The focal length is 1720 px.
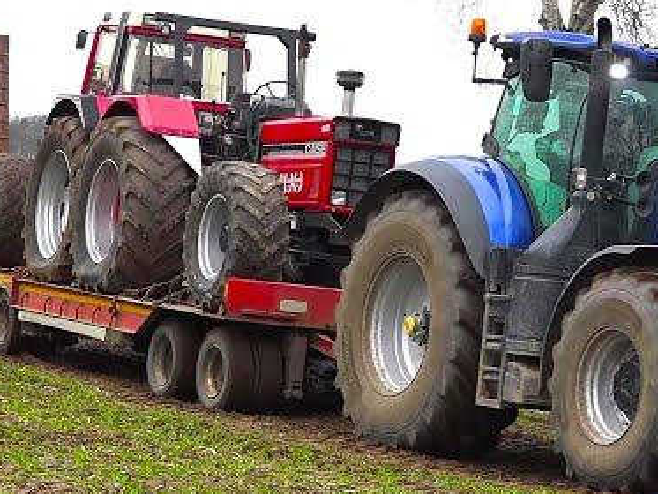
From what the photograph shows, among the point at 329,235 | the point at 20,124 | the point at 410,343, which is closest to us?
the point at 410,343

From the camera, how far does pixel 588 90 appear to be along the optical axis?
1015 cm

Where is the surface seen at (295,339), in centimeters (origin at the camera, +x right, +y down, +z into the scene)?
(-25, 69, 1288)

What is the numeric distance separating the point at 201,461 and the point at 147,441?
2.72 ft

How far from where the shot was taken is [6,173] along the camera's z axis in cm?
1742

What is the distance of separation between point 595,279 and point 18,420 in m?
3.64

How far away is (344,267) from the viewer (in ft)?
41.6

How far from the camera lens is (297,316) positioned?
41.1ft

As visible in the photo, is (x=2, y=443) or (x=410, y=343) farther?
(x=410, y=343)

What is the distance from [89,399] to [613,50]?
185 inches

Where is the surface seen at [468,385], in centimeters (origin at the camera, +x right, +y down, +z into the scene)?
(83, 82, 1022)

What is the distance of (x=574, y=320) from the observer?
937 cm

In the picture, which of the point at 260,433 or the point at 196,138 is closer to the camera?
the point at 260,433

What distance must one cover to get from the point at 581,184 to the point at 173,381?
15.5ft

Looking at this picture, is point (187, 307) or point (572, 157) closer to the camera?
point (572, 157)

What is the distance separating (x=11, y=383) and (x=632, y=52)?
5.48 metres

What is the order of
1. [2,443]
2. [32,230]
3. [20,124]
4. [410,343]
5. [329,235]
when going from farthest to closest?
[20,124] > [32,230] > [329,235] > [410,343] > [2,443]

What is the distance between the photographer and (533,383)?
9.81 m

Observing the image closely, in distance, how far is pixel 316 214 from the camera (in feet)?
44.1

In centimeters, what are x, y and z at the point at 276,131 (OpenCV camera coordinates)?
(-44, -96, 1427)

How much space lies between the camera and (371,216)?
11543 mm

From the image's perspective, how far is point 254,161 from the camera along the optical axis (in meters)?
14.6

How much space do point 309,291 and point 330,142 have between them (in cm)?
140
